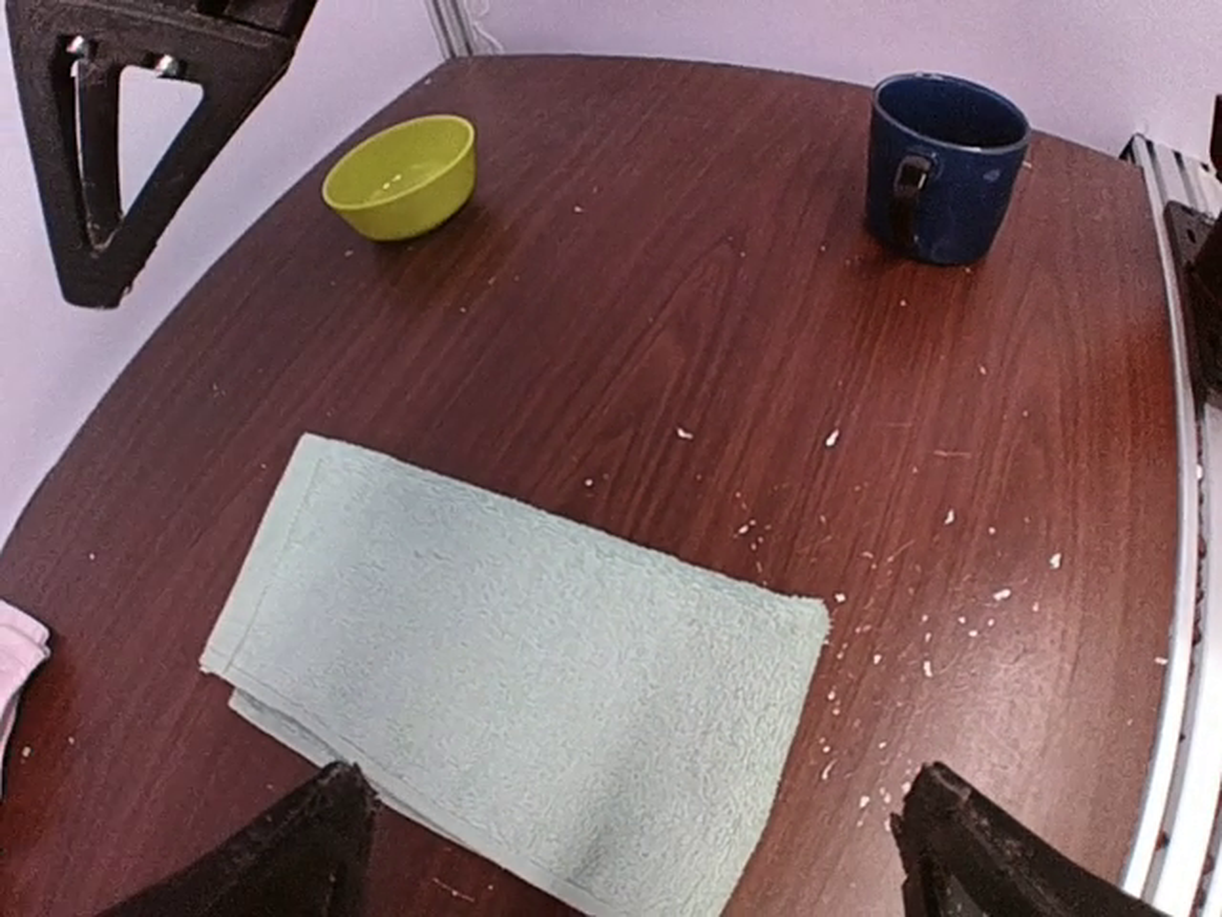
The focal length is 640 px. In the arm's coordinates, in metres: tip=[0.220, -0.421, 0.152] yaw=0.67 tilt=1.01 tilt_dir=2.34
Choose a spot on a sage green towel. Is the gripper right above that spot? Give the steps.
Sage green towel: at (562, 696)
Spot straight below the gripper: (692, 829)
Gap right in the image ~ -0.049 m
Gap up in the image ~ 0.052 m
Image right, in the arm's axes = (cos(yaw), sin(yaw)) = (cos(0.67), sin(0.67)) = (0.784, 0.621)
Image up, in the arm's axes = (-sin(yaw), cos(yaw)) = (-0.621, 0.784)
Move = gap right * image right + gap up * image up = -0.049 * (0.784, 0.621) + 0.052 * (-0.621, 0.784) = (-0.071, 0.010) m
Goal = tip + move = (0.220, -0.421) + (-0.071, 0.010) = (0.149, -0.411) m
Distance to move = sqrt((-0.071)**2 + 0.010**2) = 0.072 m
Lined up (within 0.02 m)? 0.072 >= 0.02, so no
